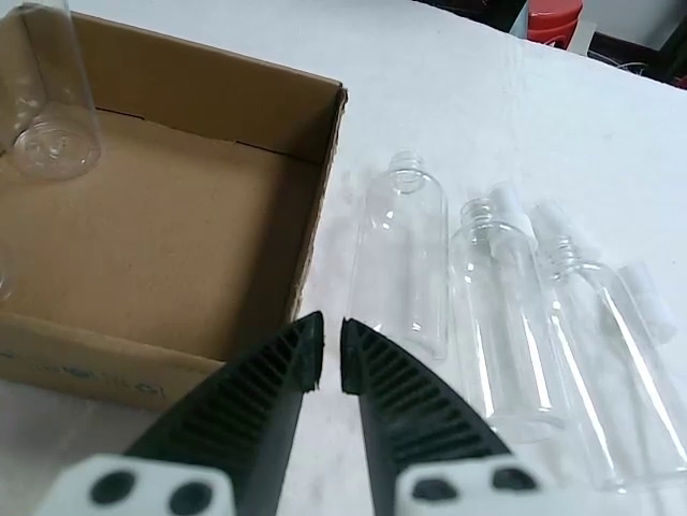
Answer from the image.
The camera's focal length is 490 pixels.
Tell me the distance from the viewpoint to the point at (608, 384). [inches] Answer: 8.8 in.
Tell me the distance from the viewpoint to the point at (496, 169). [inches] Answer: 11.6 in.
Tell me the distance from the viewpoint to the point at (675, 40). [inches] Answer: 39.5 in.
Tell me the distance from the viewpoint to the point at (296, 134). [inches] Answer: 9.9 in.
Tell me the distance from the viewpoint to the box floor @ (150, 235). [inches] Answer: 8.8 in.
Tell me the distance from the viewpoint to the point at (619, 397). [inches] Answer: 8.7 in.
